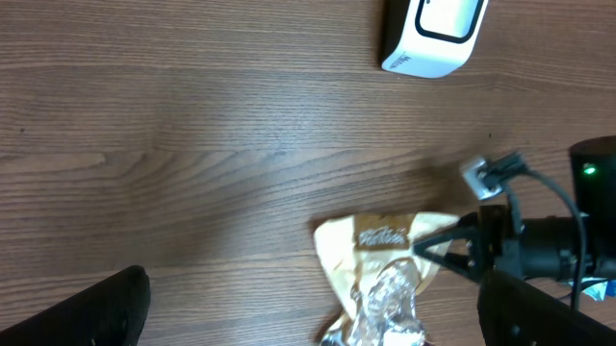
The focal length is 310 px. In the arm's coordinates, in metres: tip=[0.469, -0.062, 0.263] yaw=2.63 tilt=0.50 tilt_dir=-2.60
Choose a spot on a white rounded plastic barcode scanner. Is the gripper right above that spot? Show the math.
White rounded plastic barcode scanner: at (430, 35)
Where the gripper would land: (247, 196)
Error right in the image ≈ 0.184 m
Error up in the image ≈ 0.175 m
Image right, in the arm's axes = (cos(yaw), sin(yaw)) = (cos(2.63), sin(2.63)) = (-0.872, 0.490)
Image up, in the arm's axes = (-sin(yaw), cos(yaw)) = (-0.490, -0.872)
Move = error right × image right + error up × image up = 0.184 × (-0.872, 0.490) + 0.175 × (-0.490, -0.872) = (-0.246, -0.062) m
New position = tip + move = (0.469, -0.062) + (-0.246, -0.062) = (0.223, -0.124) m
Length of the move = √((-0.246)² + (-0.062)²) = 0.254 m
Lined up (within 0.02 m)? 0.254 ≥ 0.02, so no
